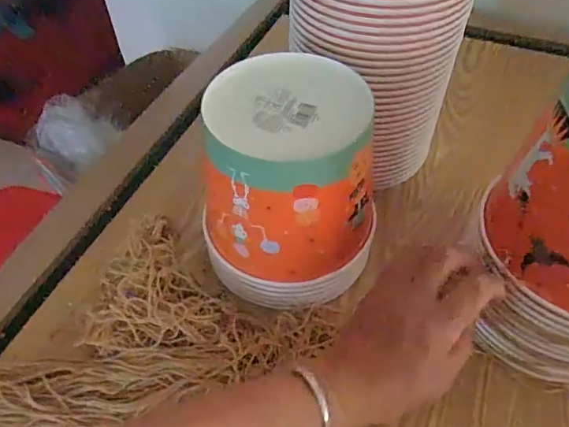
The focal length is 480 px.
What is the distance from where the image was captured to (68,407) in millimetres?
373

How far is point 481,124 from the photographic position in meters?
0.585

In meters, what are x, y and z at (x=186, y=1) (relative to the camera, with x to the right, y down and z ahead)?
(-0.239, -0.516, 1.176)

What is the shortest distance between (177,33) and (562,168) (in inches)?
43.20

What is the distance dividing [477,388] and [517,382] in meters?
0.034

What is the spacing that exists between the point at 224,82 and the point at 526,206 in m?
0.237

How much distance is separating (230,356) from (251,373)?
0.021m

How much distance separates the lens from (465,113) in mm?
604

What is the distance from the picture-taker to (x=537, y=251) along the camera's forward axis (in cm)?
32.7

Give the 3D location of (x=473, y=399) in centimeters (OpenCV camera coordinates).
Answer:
(15.3, 15.1, 39.1)

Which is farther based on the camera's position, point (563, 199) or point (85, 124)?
point (85, 124)

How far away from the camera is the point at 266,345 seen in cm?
39.0

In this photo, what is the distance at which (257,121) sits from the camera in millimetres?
359

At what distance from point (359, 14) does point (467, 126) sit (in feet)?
0.783

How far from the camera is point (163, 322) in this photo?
0.390 metres

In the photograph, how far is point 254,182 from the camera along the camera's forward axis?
0.340 metres

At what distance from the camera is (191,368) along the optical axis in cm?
37.8

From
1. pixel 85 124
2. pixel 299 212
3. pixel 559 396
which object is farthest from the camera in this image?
pixel 85 124

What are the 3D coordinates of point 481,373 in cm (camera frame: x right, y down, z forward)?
(16.7, 13.5, 40.8)

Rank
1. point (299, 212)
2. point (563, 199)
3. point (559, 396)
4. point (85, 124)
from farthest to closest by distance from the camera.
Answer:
point (85, 124), point (559, 396), point (299, 212), point (563, 199)

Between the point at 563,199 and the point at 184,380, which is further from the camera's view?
the point at 184,380

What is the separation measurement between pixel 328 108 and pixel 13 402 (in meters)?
0.335

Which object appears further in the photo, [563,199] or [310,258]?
[310,258]
